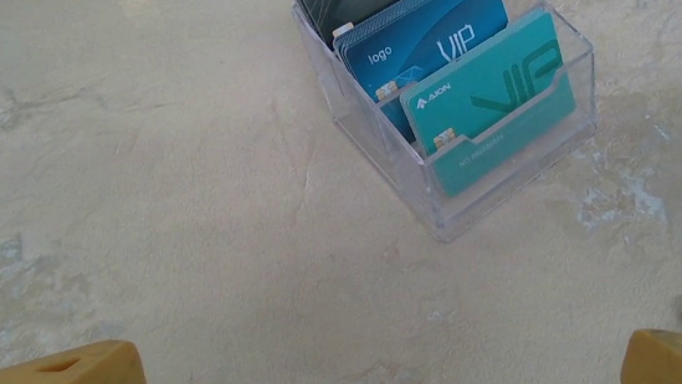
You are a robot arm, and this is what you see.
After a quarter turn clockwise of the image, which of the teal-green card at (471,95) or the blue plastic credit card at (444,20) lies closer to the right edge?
the blue plastic credit card
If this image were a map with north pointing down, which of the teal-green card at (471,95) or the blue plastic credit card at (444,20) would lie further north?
the teal-green card
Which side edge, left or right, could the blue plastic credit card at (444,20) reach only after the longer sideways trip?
left
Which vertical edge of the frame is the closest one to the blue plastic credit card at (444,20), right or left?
right
